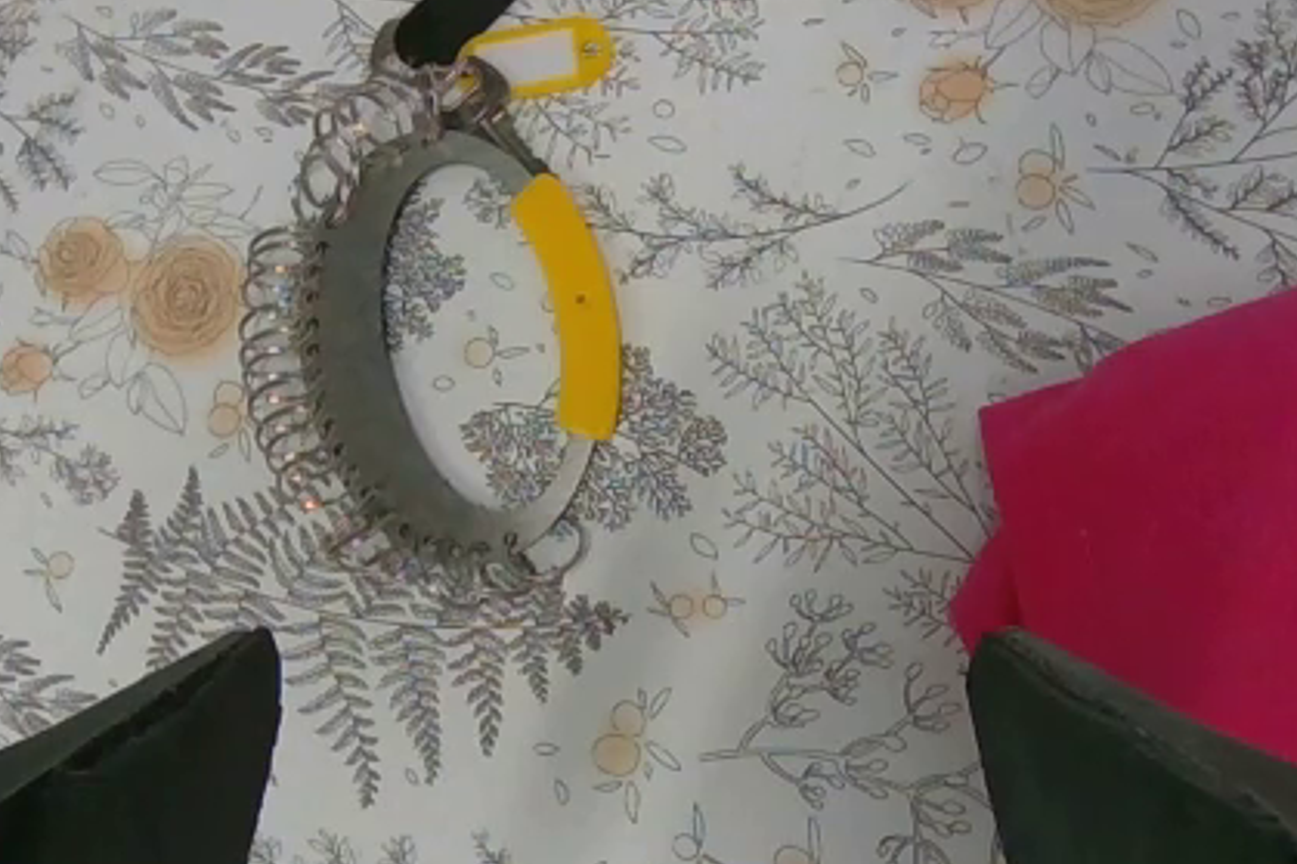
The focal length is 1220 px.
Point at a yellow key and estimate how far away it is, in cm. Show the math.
Position in the image: (537, 51)
Endpoints: (493, 67), (615, 47)
Span in the image = √((615 − 493)² + (67 − 47)²) = 124 px
Physical span ≈ 3.8 cm
Distance = focal length × physical span ÷ span in the image = 1220 × 3.8 ÷ 124 = 37.4 cm
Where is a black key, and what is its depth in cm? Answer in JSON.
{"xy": [459, 1], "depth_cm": 37.5}
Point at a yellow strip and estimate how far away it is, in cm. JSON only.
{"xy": [568, 305], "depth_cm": 34.9}
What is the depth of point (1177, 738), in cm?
10.6
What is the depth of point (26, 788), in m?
0.09
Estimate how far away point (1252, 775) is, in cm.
9.7
